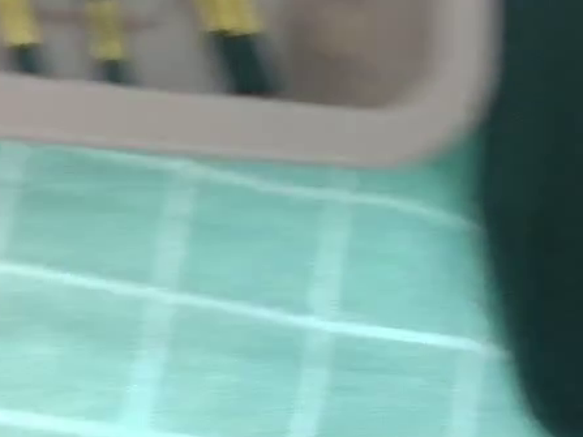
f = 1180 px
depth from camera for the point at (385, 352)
~366 millimetres
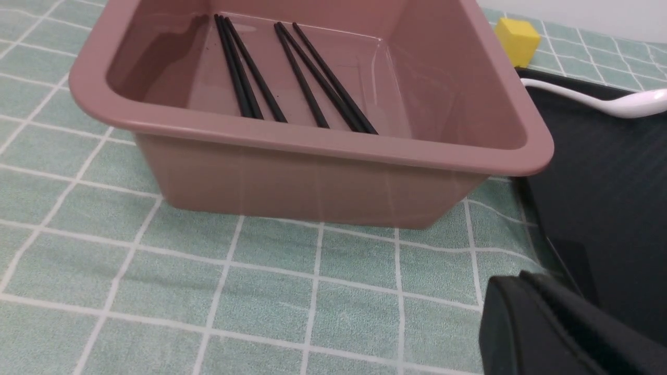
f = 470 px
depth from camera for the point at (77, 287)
~226 millimetres
